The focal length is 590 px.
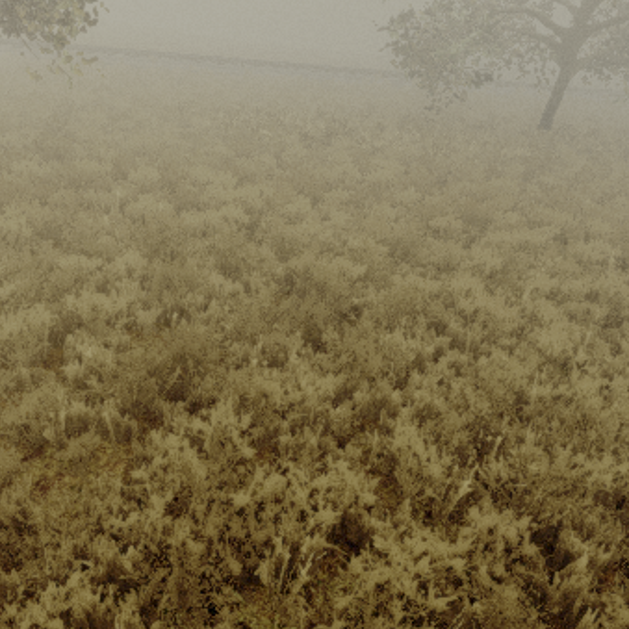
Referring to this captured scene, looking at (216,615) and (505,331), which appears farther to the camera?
(505,331)

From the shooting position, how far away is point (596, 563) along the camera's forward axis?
4421 millimetres

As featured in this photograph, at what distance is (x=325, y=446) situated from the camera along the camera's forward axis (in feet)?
16.8

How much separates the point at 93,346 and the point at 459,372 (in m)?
3.92

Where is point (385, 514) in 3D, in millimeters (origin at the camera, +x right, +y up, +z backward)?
(521, -1553, -4719)

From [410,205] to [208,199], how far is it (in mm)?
3955

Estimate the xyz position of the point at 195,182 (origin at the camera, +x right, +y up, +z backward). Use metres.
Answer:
(-2.28, 2.50, -11.00)

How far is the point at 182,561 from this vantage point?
11.9 ft

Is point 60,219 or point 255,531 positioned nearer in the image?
point 255,531

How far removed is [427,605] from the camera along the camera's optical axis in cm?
349

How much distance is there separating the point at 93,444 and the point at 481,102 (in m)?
28.8

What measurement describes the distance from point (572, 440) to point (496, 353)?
1502mm

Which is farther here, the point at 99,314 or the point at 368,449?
the point at 99,314

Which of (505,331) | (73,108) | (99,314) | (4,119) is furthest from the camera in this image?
(73,108)

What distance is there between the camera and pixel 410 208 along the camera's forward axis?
11.6 metres

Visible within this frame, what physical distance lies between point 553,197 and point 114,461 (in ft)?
38.0

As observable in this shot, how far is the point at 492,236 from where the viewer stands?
9.73 meters

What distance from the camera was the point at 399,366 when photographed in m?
6.25

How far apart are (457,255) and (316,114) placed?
11517 mm

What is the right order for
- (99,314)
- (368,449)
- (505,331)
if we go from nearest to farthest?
(368,449)
(99,314)
(505,331)

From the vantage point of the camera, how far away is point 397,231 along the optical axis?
383 inches

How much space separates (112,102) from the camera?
59.5 ft

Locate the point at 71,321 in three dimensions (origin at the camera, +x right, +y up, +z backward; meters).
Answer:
(-2.56, -0.07, -5.97)
